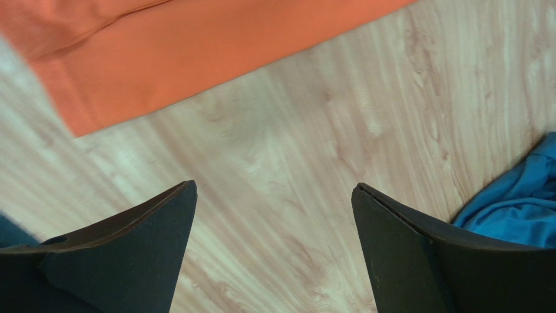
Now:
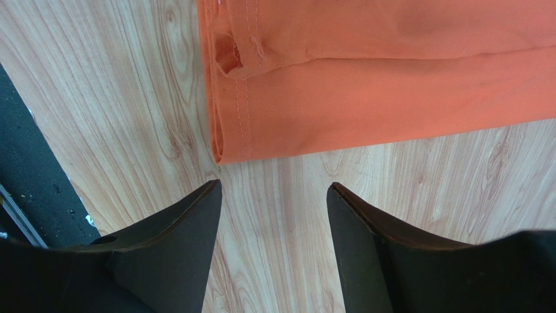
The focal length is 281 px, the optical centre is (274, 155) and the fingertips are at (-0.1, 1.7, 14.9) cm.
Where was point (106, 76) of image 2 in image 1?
out of view
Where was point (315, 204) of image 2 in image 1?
[214, 152]
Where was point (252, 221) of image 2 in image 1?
[159, 183]
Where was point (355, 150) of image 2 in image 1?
[225, 87]
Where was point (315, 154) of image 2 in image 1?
[182, 104]
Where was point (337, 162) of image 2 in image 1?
[212, 105]
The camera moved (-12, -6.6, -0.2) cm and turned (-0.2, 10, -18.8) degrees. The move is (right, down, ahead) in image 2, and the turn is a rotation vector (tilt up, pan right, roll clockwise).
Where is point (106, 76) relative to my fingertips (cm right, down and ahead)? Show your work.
Same point in image 1: out of view, so can't triangulate
Depth by eye ≈ 13.7 cm
Right of the camera = (x − centre x) × depth / focal length = (106 − 274) × 13.7 / 281 = -8.2 cm
Down from the camera = (y − centre y) × depth / focal length = (76 − 155) × 13.7 / 281 = -3.9 cm
Offset = (right, down, depth) − fingertips = (-8.2, -3.9, 13.7) − (-0.1, 1.7, 14.9) = (-8.1, -5.6, -1.2) cm
Between the fingers? no
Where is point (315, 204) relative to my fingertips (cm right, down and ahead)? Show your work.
Same point in image 1: (214, 152)
Lens distortion: small
With the camera's turn undone = (214, 152) rotated by (0.2, -10, 18.8) degrees = (166, 122)
Disparity in x = 166 − 315 = -149 px
Pixels from centre = 166 − 274 = -108 px
Depth = (focal length × move right − pixels from centre × move ahead) / disparity = (281 × (-12) − (-108) × (-0.2)) / (-149) = (-3372 − 21.6) / (-149) = -3393.6 / (-149) = 22.8 cm
Right of the camera = (x − centre x) × depth / focal length = (315 − 274) × 22.8 / 281 = 3.3 cm
Down from the camera = (y − centre y) × depth / focal length = (204 − 155) × 22.8 / 281 = 4.0 cm
Offset = (right, down, depth) − fingertips = (3.3, 4.0, 22.8) − (-0.1, 1.7, 14.9) = (3.4, 2.3, 7.9) cm
Between the fingers? no
